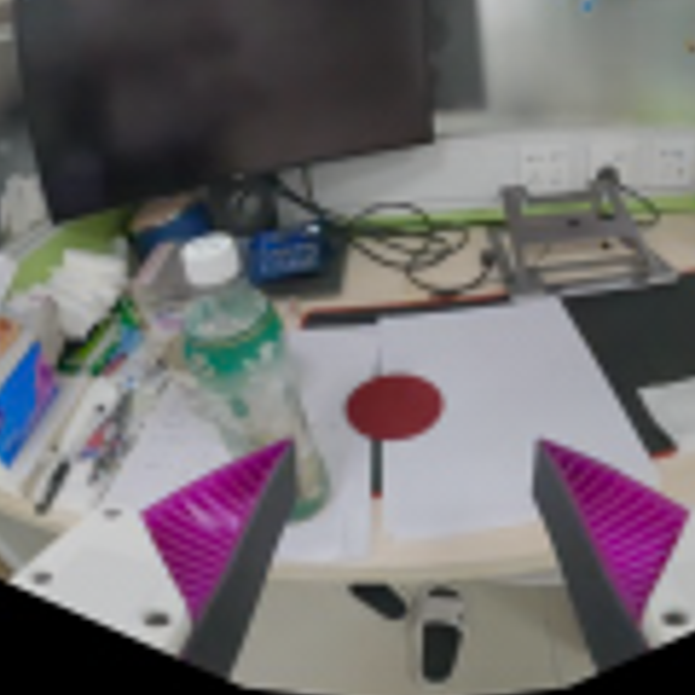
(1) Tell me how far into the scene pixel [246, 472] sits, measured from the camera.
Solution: The depth is 14.1cm.
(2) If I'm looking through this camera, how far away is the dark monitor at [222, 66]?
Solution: About 55.2cm.
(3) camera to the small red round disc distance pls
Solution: Depth: 46.4cm.
